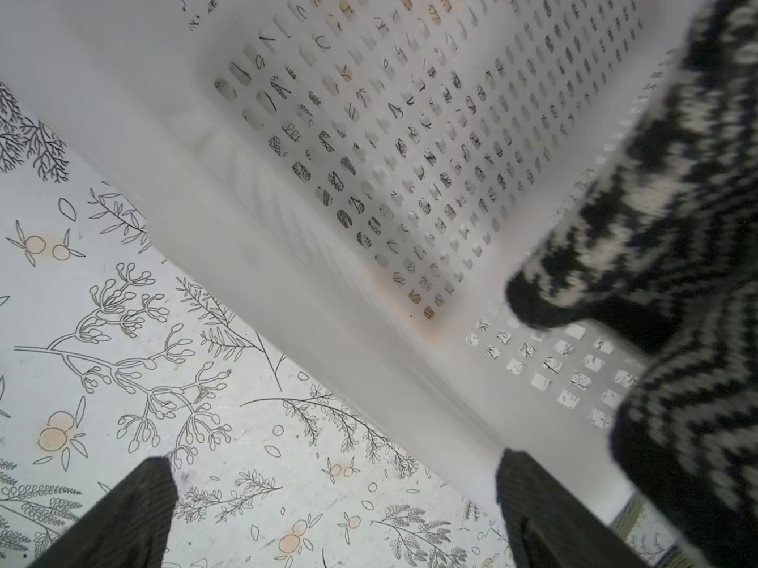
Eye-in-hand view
Input: how much do we translate the arm in the plane at right angles to the fingers to target the black-and-white chevron scarf
Roughly is fine.
Output: 119 mm right / 35 mm up
Input: Moving forward 30 mm along where it's aimed, does the hand stay short of the black-and-white chevron scarf?
Output: yep
